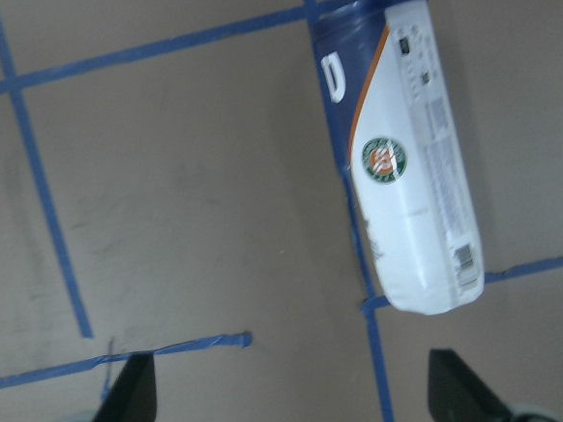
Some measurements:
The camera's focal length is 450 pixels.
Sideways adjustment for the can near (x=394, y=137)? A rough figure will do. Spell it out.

right eight centimetres

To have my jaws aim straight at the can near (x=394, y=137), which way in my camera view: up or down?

up

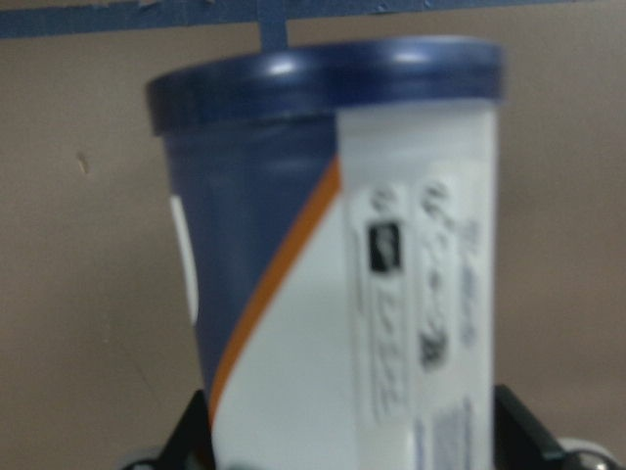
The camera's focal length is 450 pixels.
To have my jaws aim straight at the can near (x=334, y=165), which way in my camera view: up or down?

up

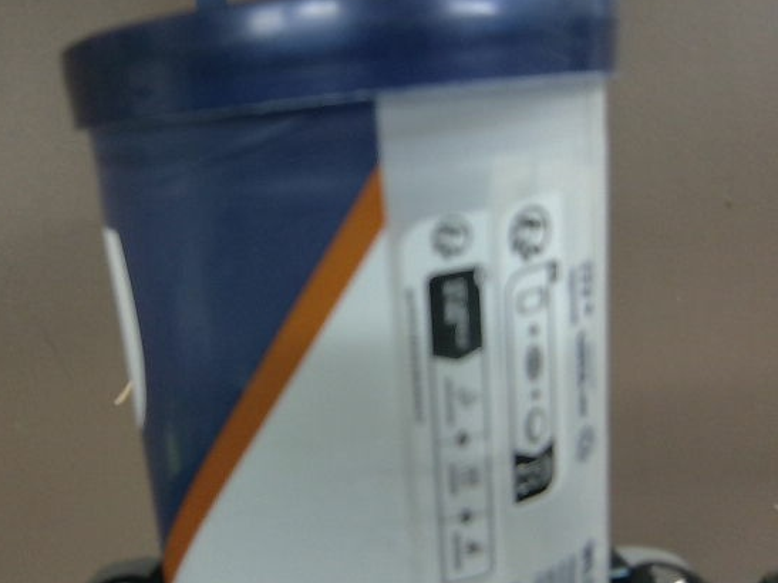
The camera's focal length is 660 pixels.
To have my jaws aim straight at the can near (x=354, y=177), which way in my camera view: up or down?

up

